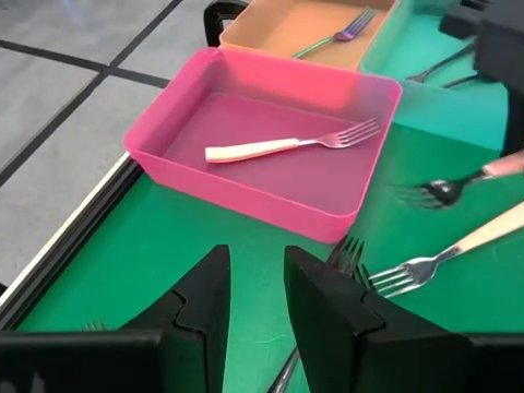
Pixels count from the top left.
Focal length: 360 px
Question: When handing tools across in bottom-to-top image order, which of the dark fork at column 345, row 255 or the iridescent blue fork at column 353, row 31 passes over last?
Answer: the iridescent blue fork

Question: If the iridescent blue fork at column 353, row 31 is ranked as less distant from the camera than the dark fork at column 345, row 255, is that ranking wrong or correct?
Answer: wrong

